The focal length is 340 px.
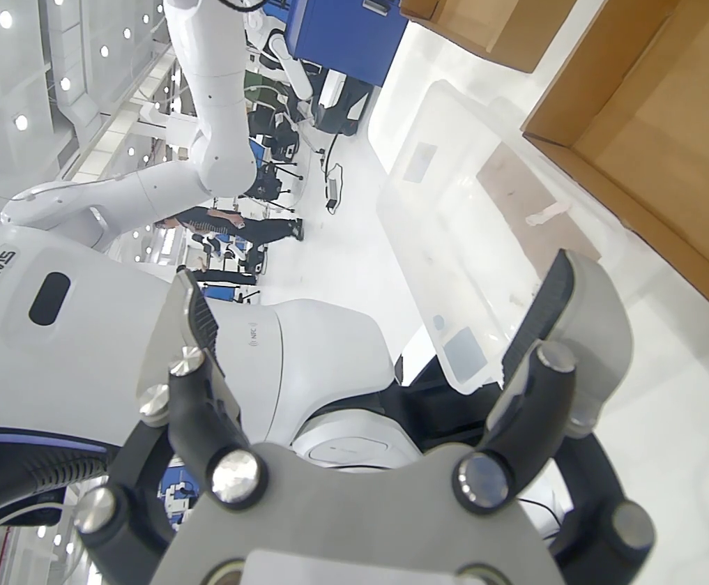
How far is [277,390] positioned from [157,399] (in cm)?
40.9

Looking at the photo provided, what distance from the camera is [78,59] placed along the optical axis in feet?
12.45

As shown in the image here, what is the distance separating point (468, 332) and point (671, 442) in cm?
21.3

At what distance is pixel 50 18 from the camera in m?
3.21

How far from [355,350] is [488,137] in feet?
1.20

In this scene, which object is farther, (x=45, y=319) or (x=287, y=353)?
(x=287, y=353)

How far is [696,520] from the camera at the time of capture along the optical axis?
0.23 metres

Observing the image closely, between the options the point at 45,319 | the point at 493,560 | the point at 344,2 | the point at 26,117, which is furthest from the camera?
the point at 26,117

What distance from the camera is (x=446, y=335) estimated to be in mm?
400

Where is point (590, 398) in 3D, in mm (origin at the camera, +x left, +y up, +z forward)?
(-57, -25, 81)

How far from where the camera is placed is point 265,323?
0.51 meters

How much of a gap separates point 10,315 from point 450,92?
50.5 cm

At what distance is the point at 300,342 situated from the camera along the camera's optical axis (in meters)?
0.51

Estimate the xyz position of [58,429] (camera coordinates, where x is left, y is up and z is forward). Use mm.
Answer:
(297, -139, 336)

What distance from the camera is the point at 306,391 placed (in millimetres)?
486

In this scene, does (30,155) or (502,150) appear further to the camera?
(30,155)

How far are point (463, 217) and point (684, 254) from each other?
0.25m

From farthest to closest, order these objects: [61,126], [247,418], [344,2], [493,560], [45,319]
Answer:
1. [61,126]
2. [344,2]
3. [247,418]
4. [45,319]
5. [493,560]

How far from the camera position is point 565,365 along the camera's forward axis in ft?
0.25

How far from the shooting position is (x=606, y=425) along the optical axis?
0.936 ft

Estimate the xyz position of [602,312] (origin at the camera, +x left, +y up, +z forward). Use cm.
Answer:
(-6.2, -0.5, 8.2)

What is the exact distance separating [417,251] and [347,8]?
4.164 ft

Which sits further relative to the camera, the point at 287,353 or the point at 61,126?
the point at 61,126
